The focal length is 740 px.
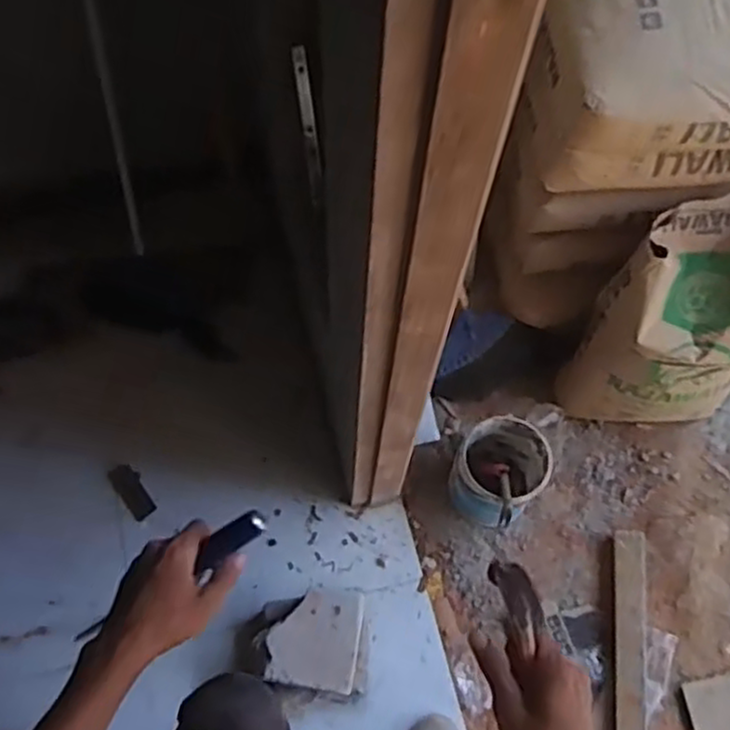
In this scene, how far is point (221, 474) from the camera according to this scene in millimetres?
1616

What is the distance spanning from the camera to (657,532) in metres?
1.560

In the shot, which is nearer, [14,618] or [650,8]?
[650,8]

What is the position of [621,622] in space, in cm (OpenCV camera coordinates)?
(52.0, 52.4, 148.7)

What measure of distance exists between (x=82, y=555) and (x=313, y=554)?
0.497m

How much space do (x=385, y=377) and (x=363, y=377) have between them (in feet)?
0.113

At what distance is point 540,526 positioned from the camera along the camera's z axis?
1.578 metres

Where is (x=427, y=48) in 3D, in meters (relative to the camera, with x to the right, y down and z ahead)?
(0.039, -0.201, 0.485)

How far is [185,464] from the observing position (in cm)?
161.2

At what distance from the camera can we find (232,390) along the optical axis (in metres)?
1.640

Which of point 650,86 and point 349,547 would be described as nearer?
point 650,86

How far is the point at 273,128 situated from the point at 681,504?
116.5 centimetres

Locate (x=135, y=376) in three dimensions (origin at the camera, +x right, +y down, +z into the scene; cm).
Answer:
(-50.7, 2.6, 161.5)

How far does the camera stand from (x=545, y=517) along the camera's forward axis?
158.6 cm

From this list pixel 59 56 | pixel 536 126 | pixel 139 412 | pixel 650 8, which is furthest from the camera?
pixel 139 412

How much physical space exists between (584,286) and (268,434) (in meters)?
0.747

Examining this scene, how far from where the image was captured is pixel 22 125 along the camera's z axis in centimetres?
151.3

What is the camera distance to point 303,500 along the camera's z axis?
1.559m

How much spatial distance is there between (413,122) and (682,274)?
107.1 cm

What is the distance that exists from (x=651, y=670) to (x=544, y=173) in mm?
978

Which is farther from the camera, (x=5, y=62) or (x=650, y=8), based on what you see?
(x=5, y=62)

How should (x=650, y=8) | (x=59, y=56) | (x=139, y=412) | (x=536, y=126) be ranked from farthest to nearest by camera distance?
(x=139, y=412) > (x=59, y=56) > (x=536, y=126) > (x=650, y=8)

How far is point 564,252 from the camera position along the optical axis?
4.966ft
